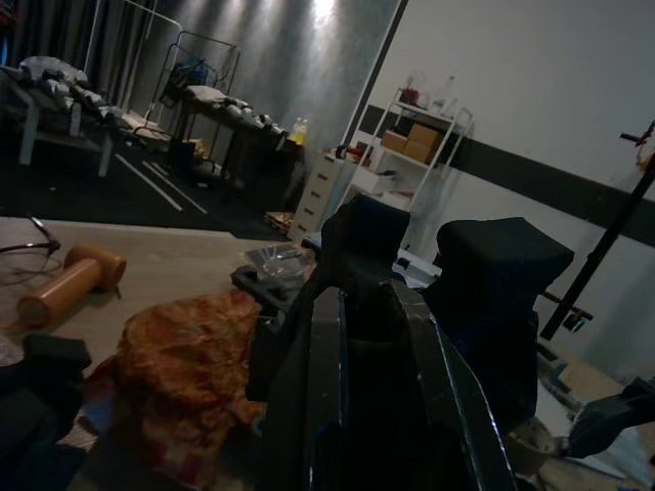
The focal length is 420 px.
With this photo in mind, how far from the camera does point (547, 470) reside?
45.0 centimetres

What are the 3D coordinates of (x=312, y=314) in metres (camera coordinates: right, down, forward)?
(-0.004, 0.016, 0.089)

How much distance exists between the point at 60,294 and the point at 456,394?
41.1 cm

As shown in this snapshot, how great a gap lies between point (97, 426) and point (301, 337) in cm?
27.2

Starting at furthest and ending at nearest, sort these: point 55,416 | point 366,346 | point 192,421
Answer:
point 192,421, point 55,416, point 366,346

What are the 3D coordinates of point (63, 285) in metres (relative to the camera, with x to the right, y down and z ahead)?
(-0.252, 0.044, 0.387)

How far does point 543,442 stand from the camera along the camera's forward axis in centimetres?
44.8

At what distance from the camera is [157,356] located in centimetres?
28.3

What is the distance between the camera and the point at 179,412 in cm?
27.9

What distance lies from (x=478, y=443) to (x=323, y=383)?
2.6 cm

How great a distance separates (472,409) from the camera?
0.07 meters

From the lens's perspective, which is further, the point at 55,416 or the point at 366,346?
the point at 55,416

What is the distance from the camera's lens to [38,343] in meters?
0.24

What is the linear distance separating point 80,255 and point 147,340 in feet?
0.69

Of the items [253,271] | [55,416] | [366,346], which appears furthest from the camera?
[253,271]

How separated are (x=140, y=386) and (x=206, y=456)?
0.06 m

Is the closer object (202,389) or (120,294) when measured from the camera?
(202,389)

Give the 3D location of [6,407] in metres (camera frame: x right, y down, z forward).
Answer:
(-0.153, 0.079, 0.194)

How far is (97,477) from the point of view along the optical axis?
0.839 ft

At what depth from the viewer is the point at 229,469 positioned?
0.30 meters

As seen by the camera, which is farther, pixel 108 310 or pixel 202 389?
pixel 108 310

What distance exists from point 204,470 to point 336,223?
0.21 meters

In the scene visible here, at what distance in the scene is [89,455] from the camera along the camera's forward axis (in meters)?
0.27
